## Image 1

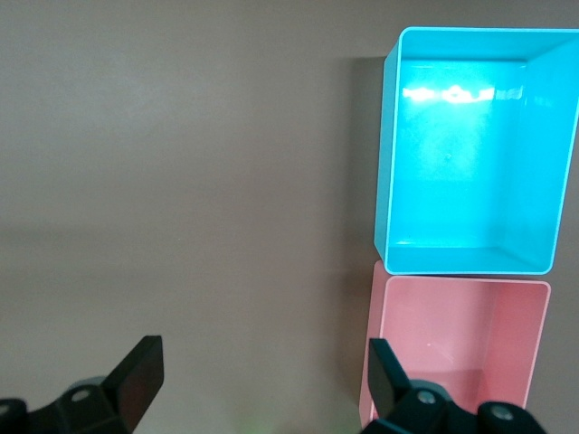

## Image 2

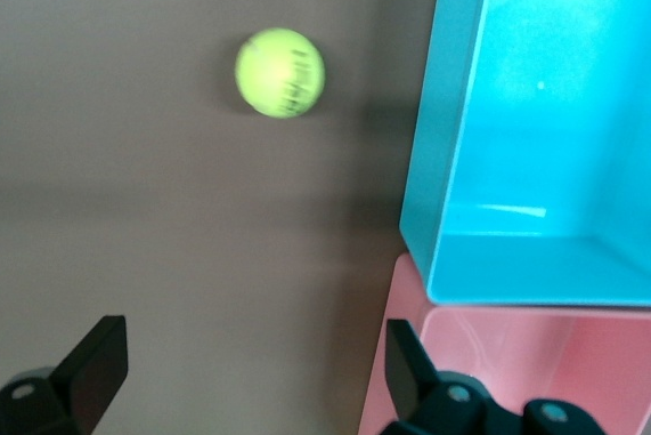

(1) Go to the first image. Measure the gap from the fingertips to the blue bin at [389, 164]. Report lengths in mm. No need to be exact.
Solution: 364 millimeters.
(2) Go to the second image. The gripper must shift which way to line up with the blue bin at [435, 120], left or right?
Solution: Right.
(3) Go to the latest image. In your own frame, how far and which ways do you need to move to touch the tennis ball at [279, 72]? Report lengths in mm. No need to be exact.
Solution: 6 millimeters right, 109 millimeters up and 168 millimeters forward.
